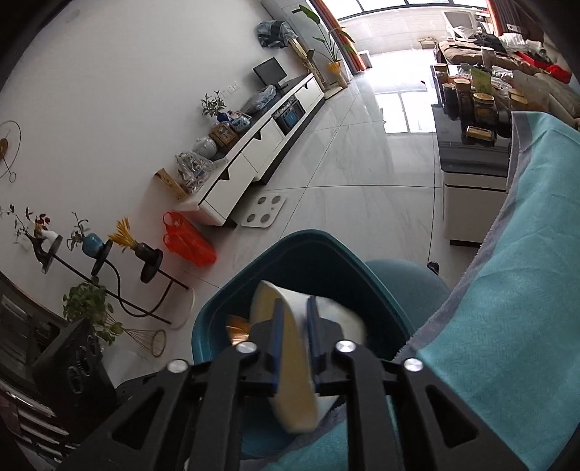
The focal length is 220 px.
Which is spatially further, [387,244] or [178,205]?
[178,205]

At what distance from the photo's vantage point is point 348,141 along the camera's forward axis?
4.833ft

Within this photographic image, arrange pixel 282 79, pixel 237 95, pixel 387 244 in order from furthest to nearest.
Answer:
pixel 282 79 > pixel 237 95 > pixel 387 244

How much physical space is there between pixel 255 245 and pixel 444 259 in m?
0.990

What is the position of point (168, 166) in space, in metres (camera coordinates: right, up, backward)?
(-0.876, 0.599, -1.312)

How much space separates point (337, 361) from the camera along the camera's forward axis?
0.077 metres

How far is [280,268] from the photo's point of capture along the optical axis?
0.775ft

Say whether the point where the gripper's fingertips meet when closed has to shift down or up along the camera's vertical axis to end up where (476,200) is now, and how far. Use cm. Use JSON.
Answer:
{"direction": "up", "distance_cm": 18.4}

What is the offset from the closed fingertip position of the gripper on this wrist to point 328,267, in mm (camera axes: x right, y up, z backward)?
(37, 19, -99)

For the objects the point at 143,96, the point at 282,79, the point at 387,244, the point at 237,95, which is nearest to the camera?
the point at 387,244

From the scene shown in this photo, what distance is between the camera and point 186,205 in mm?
1312

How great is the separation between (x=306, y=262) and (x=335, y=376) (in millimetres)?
168

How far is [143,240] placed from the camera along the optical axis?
1.248m

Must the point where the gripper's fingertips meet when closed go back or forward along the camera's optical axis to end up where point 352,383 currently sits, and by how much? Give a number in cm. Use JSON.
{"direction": "back", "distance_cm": 6.7}

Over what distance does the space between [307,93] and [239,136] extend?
1.063m

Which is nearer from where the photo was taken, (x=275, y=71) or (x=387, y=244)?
(x=387, y=244)

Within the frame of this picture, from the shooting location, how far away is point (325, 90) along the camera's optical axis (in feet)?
7.262

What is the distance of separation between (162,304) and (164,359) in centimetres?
42.6

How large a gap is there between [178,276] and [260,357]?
165.2 centimetres

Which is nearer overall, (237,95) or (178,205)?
(178,205)

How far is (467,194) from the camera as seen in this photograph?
478mm

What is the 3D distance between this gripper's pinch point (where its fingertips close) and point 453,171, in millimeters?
624

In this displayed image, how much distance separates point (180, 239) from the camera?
125.4 cm

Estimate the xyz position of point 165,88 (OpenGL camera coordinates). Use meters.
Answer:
(-0.948, 1.220, -1.129)

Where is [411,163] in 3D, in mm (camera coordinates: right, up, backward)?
(679, 499, -1068)

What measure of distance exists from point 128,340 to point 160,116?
163.0 cm
